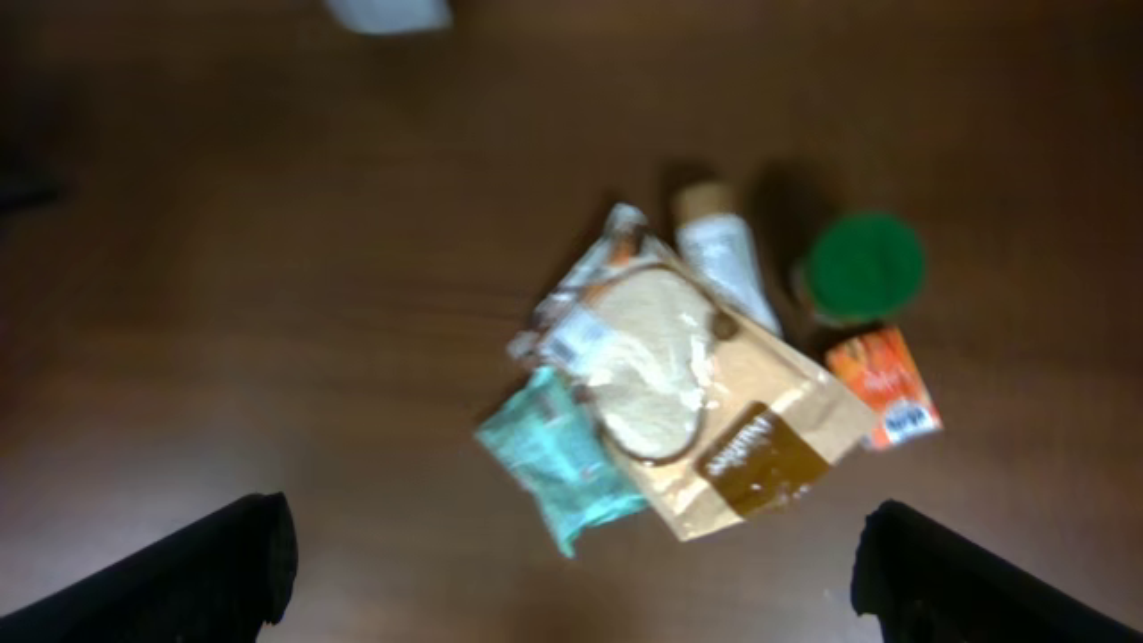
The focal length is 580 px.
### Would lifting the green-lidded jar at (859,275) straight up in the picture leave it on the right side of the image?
Yes

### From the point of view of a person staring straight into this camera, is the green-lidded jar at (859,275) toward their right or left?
Left

